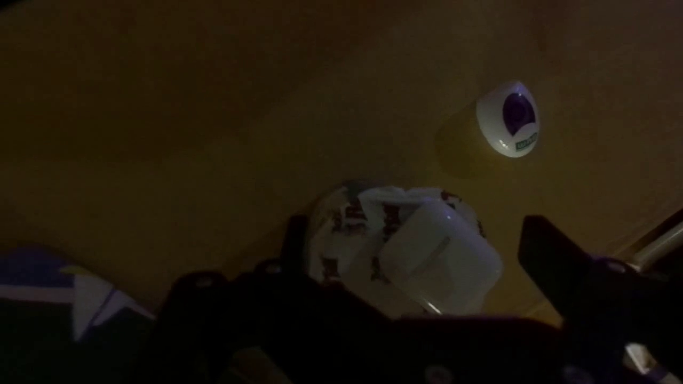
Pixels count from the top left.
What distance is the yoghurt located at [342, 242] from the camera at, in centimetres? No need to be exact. 18
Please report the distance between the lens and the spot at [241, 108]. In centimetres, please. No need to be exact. 24
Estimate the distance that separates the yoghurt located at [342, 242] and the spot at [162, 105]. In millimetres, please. 140
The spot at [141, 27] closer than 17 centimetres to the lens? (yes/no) no
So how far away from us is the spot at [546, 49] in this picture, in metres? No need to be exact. 0.27
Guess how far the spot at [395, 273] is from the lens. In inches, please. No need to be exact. 7
